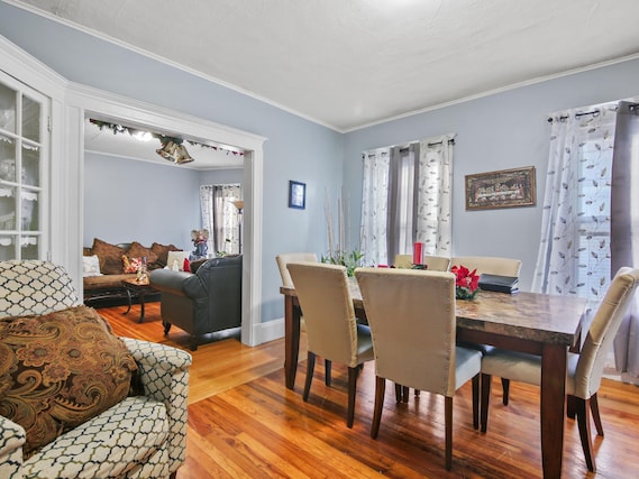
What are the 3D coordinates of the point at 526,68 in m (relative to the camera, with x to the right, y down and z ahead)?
(1.74, -1.44, 2.79)

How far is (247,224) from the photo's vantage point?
3350mm

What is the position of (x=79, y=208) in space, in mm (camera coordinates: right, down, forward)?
(-1618, -210, 2191)

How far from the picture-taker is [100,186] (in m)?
5.71

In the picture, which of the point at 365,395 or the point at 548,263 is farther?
the point at 548,263

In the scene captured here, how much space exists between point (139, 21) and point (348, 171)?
2801 mm

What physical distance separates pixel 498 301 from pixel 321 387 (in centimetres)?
137

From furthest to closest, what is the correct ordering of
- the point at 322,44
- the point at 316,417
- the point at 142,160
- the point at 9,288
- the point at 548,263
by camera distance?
the point at 142,160 > the point at 548,263 > the point at 322,44 > the point at 316,417 > the point at 9,288

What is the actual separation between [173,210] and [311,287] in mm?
5648

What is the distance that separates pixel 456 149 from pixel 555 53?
3.62ft

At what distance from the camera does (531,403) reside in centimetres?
226

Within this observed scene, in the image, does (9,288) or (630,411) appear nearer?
(9,288)

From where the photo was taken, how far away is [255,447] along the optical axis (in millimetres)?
1751

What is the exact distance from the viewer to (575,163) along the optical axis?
9.12 ft

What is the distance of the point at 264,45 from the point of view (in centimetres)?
245

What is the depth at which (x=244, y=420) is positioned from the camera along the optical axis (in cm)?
200

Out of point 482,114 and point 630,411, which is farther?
point 482,114

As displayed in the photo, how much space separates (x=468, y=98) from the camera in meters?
3.36

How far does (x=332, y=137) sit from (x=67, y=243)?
3.16 metres

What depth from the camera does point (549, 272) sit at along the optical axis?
2840 mm

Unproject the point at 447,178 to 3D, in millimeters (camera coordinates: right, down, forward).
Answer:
(1347, -637, 3485)

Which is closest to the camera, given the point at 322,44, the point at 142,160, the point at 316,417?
the point at 316,417

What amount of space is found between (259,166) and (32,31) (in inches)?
73.8
